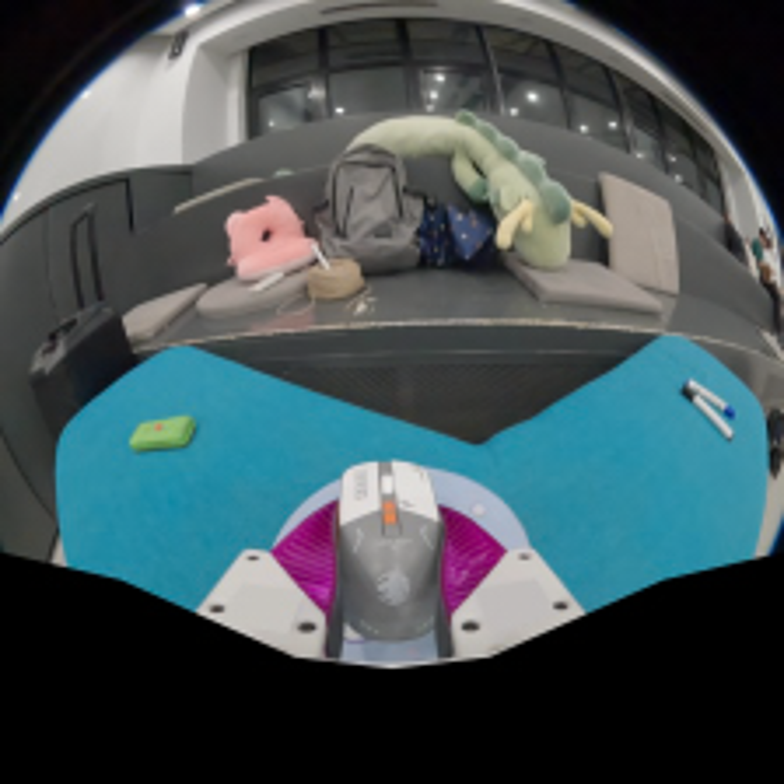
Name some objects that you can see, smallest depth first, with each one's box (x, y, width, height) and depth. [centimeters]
1. green rectangular case: [130, 416, 66, 36]; 31.0 cm
2. green dinosaur plush toy: [350, 112, 262, 158]; 65.6 cm
3. gray seat cushion: [500, 252, 162, 63]; 71.4 cm
4. gray seat cushion: [196, 270, 112, 48]; 74.0 cm
5. gray seat cushion: [122, 284, 84, 62]; 77.1 cm
6. gray backpack: [315, 144, 109, 129]; 81.8 cm
7. dark blue patterned cloth: [416, 200, 81, 66]; 85.4 cm
8. pink plush pillow: [224, 196, 91, 84]; 94.8 cm

